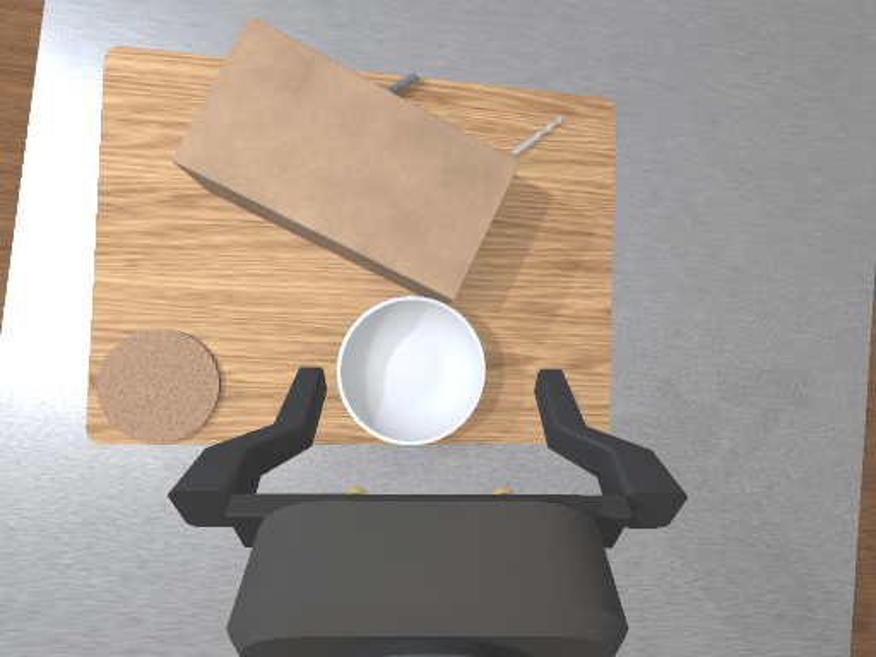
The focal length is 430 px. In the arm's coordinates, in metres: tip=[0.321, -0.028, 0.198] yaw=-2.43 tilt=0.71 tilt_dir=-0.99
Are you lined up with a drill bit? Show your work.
Drill bit: at (536, 137)
Where the gripper would land, going straight down: (402, 355)
Gap right in the picture ≈ 0.116 m
Gap up in the picture ≈ 0.194 m
Picture right, in the arm's axes = (cos(yaw), sin(yaw)) = (cos(-2.43), sin(-2.43)) = (-0.757, -0.653)
Picture up, in the arm's axes = (-sin(yaw), cos(yaw)) = (0.653, -0.757)
Move = gap right × picture right + gap up × picture up = 0.116 × (-0.757, -0.653) + 0.194 × (0.653, -0.757) = (0.039, -0.223) m
Goal = tip + move = (0.321, -0.028) + (0.039, -0.223) = (0.360, -0.251) m
Distance to move = √(0.039² + (-0.223)²) = 0.226 m
Lined up (within 0.02 m)? 0.226 ≥ 0.02, so no
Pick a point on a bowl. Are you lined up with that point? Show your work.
Bowl: at (411, 370)
Where the gripper would land, going straight down: (402, 355)
Gap right in the picture ≈ 0.008 m
Gap up in the picture ≈ -0.014 m
Picture right, in the arm's axes = (cos(yaw), sin(yaw)) = (cos(-2.43), sin(-2.43)) = (-0.757, -0.653)
Picture up, in the arm's axes = (-sin(yaw), cos(yaw)) = (0.653, -0.757)
Move = gap right × picture right + gap up × picture up = 0.008 × (-0.757, -0.653) + (-0.014) × (0.653, -0.757) = (-0.015, 0.005) m
Goal = tip + move = (0.321, -0.028) + (-0.015, 0.005) = (0.306, -0.023) m
Distance to move = √((-0.015)² + 0.005²) = 0.016 m
Lined up (within 0.02 m)? 0.016 < 0.02, so yes
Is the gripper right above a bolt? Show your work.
Bolt: at (404, 82)
Where the gripper would land, going straight down: (402, 355)
Gap right in the picture ≈ -0.002 m
Gap up in the picture ≈ 0.230 m
Picture right, in the arm's axes = (cos(yaw), sin(yaw)) = (cos(-2.43), sin(-2.43)) = (-0.757, -0.653)
Picture up, in the arm's axes = (-sin(yaw), cos(yaw)) = (0.653, -0.757)
Move = gap right × picture right + gap up × picture up = -0.002 × (-0.757, -0.653) + 0.230 × (0.653, -0.757) = (0.152, -0.173) m
Goal = tip + move = (0.321, -0.028) + (0.152, -0.173) = (0.473, -0.201) m
Distance to move = √(0.152² + (-0.173)²) = 0.230 m
Lined up (within 0.02 m)? 0.230 ≥ 0.02, so no
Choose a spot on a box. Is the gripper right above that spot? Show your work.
Box: at (344, 163)
Where the gripper would land, going straight down: (402, 355)
Gap right in the picture ≈ -0.045 m
Gap up in the picture ≈ 0.136 m
Picture right, in the arm's axes = (cos(yaw), sin(yaw)) = (cos(-2.43), sin(-2.43)) = (-0.757, -0.653)
Picture up, in the arm's axes = (-sin(yaw), cos(yaw)) = (0.653, -0.757)
Move = gap right × picture right + gap up × picture up = -0.045 × (-0.757, -0.653) + 0.136 × (0.653, -0.757) = (0.123, -0.074) m
Goal = tip + move = (0.321, -0.028) + (0.123, -0.074) = (0.444, -0.102) m
Distance to move = √(0.123² + (-0.074)²) = 0.144 m
Lined up (within 0.02 m)? 0.144 ≥ 0.02, so no
